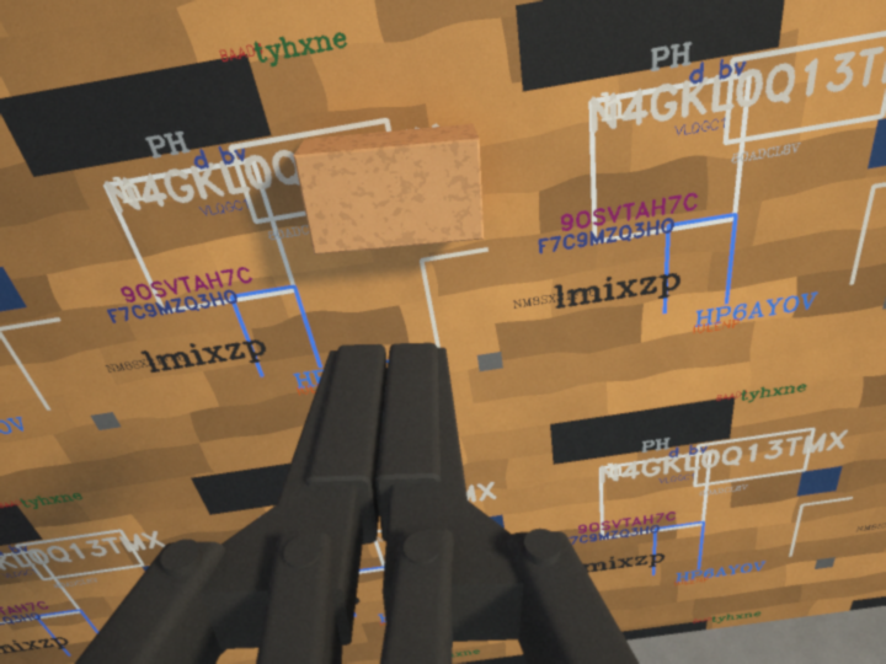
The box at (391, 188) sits 21.7 centimeters from the camera.
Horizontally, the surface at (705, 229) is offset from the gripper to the right.
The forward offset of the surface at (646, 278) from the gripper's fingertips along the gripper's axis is 14.3 centimeters.
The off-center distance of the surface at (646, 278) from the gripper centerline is 10.8 centimeters right.
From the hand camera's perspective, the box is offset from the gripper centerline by 0.3 centimeters up.
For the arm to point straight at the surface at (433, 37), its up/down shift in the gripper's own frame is 5.1 centimeters up.
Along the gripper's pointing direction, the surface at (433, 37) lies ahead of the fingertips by 14.2 centimeters.
